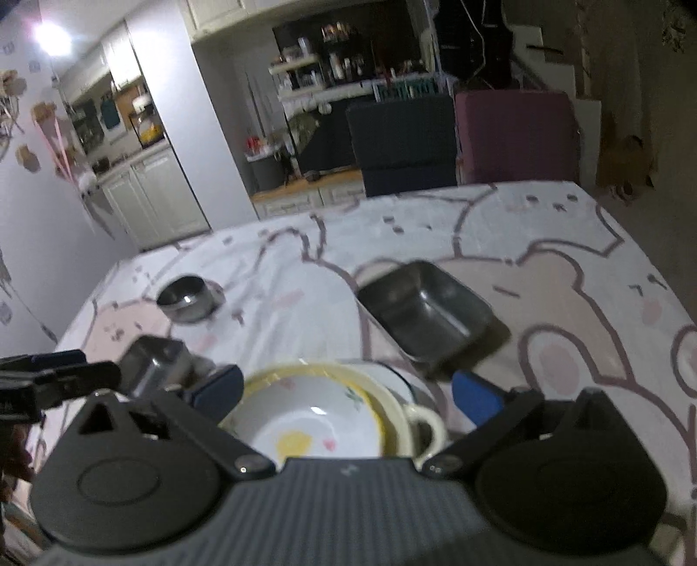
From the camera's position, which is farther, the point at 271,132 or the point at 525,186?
the point at 271,132

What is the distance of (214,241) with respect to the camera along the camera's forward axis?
666 mm

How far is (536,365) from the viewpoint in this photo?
0.286 meters

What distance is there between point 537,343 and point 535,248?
17.7 centimetres

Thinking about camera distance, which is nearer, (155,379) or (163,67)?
(155,379)

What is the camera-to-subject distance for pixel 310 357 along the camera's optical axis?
37.2 cm

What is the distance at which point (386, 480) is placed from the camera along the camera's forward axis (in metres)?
0.051

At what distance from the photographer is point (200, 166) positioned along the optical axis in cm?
198.9

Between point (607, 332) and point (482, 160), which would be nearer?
point (607, 332)

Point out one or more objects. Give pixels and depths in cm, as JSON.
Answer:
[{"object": "handled cup", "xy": [425, 429], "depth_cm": 22.8}, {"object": "table", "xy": [545, 244], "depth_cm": 41.5}, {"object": "maroon chair", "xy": [514, 135], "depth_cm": 155.0}, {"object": "dark blue chair", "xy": [403, 139], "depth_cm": 105.9}]

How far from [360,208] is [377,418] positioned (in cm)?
46.1

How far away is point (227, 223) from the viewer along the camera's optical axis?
233.4 cm

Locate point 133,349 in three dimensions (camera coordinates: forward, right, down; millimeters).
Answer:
(399, -325, 80)

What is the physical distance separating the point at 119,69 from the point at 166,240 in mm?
1558

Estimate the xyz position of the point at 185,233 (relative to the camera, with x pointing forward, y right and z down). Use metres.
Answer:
(2.430, -1.383, -0.529)

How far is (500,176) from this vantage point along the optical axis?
67.81 inches

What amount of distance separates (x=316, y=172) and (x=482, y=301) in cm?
205.0

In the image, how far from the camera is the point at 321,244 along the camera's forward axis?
544mm
